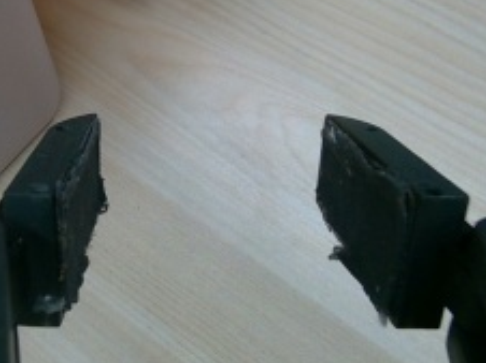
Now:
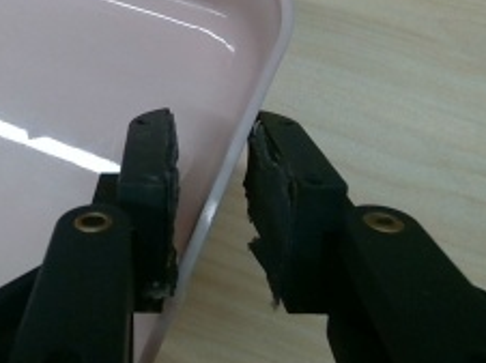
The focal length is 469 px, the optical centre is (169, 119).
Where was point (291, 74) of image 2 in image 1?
out of view
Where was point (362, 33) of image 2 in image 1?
out of view
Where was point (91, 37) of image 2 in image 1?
out of view
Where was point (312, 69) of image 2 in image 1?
out of view
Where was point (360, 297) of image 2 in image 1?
on the gripper
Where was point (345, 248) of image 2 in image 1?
on the gripper
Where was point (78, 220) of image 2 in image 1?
on the gripper
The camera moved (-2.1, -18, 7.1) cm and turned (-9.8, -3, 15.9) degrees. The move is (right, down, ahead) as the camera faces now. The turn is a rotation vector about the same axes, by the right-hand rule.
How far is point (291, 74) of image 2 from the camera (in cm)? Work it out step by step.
In image 1: out of view, so can't triangulate
Depth: about 20.4 cm
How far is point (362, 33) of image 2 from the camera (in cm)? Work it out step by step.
In image 1: out of view, so can't triangulate
Depth: about 20.4 cm
